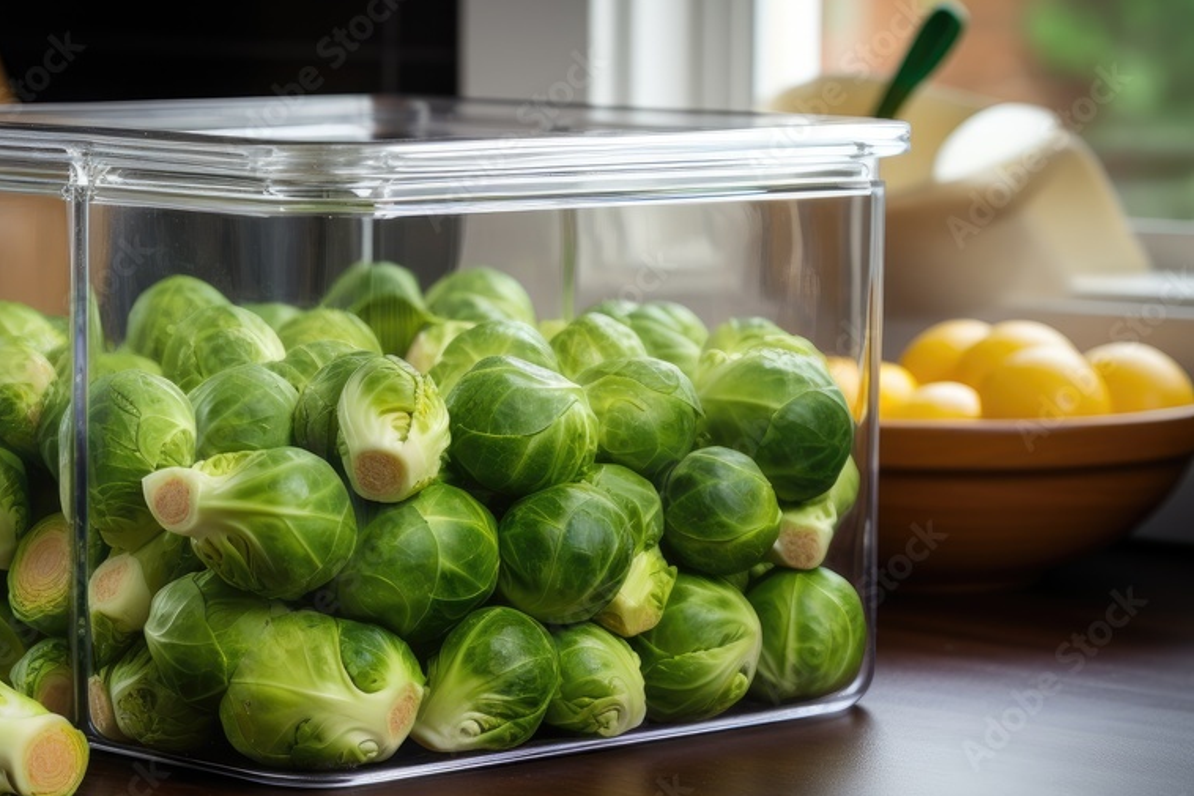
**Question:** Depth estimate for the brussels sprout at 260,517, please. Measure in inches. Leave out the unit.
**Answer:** 24.5

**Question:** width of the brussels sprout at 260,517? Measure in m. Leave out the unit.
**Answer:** 0.030

